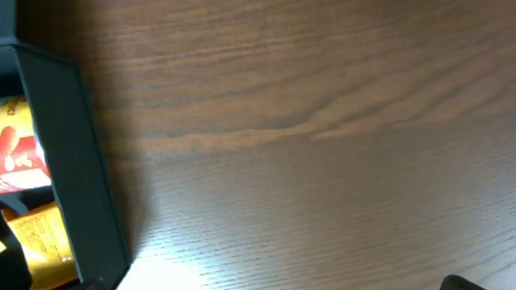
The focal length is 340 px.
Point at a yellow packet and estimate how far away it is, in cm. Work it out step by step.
Location: (39, 229)
Opposite edges: (30, 211), (55, 287)
Span in the image = √((55 - 30)² + (287 - 211)²) = 80 px
Physical span ≈ 5.7 cm
Depth = focal length · physical span / span in the image = 340 · 5.7 / 80 = 24.2 cm
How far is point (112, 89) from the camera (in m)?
0.276
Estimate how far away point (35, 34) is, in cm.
26.1
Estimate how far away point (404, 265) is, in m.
0.339
